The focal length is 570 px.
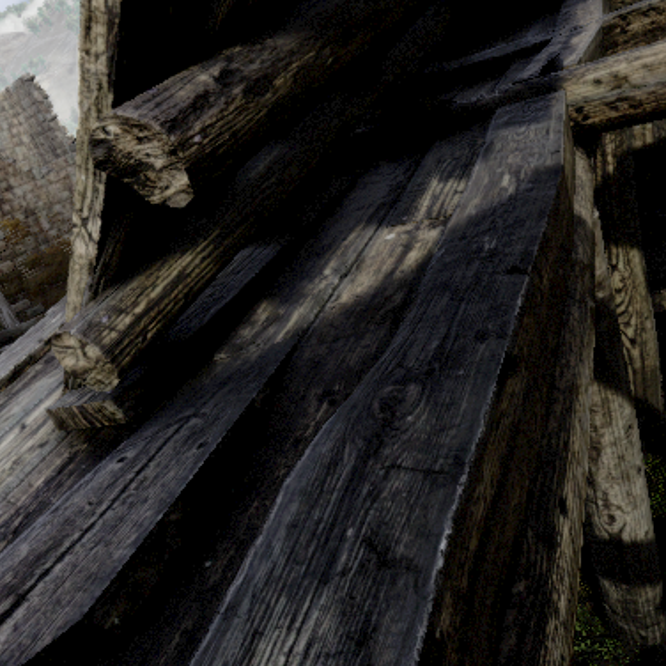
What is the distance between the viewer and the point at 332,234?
2906 millimetres

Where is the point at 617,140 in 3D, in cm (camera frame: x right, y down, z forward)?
(251, -171, 502)

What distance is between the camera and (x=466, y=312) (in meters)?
1.60

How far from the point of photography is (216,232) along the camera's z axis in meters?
2.02

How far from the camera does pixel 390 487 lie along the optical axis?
45.9 inches

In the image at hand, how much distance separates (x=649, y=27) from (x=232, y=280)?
422 centimetres

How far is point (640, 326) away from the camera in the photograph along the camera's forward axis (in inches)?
239

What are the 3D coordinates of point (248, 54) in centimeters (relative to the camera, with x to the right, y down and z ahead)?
(-21, -70, 138)

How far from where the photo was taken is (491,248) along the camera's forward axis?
6.14ft

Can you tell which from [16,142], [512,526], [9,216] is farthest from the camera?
[16,142]

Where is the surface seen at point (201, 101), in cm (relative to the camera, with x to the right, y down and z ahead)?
(-29, -50, 120)

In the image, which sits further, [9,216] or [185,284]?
[9,216]

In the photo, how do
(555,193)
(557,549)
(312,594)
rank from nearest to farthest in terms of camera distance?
(312,594) → (557,549) → (555,193)

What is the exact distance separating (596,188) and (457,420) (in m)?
4.80

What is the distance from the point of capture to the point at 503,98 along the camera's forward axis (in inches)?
136

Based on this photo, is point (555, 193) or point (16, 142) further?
point (16, 142)

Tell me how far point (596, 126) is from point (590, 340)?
1.75 metres

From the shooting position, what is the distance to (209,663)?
3.21 feet

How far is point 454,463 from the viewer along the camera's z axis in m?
1.17

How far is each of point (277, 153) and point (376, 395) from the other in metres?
1.42

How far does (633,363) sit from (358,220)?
15.4ft

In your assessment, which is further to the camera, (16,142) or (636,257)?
(16,142)

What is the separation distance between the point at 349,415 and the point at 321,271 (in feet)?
4.16
